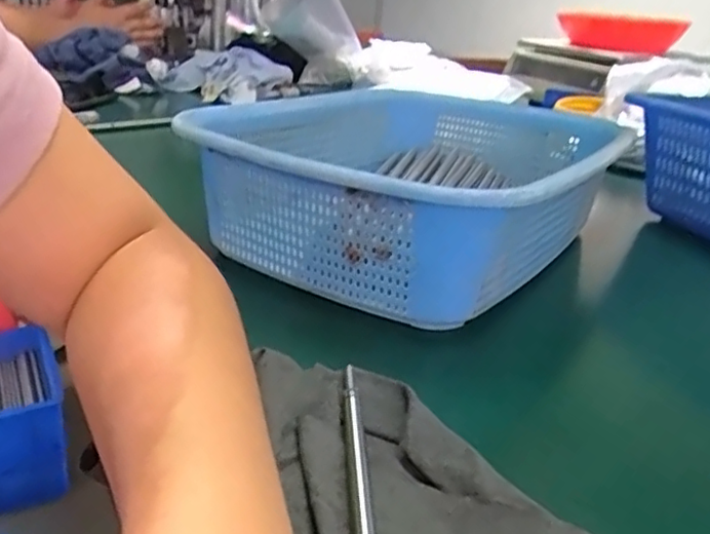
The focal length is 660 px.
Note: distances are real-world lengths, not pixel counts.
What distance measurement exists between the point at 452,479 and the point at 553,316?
0.418 metres

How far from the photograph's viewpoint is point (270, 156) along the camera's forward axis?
1.159ft

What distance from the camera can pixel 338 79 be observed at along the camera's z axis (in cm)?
110.8

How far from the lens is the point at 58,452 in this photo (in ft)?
3.811

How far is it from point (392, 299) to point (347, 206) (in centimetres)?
5.8

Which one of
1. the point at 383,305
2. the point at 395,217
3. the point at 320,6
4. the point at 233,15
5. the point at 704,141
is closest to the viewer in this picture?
the point at 395,217

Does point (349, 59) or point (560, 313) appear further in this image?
point (349, 59)

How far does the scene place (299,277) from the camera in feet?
1.293

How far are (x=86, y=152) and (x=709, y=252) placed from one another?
19.55 inches

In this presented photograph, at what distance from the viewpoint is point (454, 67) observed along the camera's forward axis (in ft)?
3.515

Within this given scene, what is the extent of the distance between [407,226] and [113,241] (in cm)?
14.1

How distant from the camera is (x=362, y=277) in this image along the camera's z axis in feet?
1.211

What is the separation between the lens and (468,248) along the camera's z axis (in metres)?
0.340

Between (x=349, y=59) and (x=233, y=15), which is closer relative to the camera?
(x=349, y=59)

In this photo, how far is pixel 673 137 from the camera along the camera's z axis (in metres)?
0.543

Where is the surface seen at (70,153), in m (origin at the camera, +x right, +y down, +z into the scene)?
(-0.114, -0.045, 0.263)

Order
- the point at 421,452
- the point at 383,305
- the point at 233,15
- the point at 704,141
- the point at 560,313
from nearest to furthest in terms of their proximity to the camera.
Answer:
the point at 421,452 → the point at 383,305 → the point at 704,141 → the point at 560,313 → the point at 233,15

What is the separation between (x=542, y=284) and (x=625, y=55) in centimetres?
39.4

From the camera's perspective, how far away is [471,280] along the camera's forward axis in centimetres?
35.5

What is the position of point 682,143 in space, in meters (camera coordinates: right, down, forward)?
(0.265, -0.100, 0.534)

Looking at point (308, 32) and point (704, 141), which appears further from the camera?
point (308, 32)

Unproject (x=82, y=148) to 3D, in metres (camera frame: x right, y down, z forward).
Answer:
(-0.110, -0.048, 0.267)

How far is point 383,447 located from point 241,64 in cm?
89.3
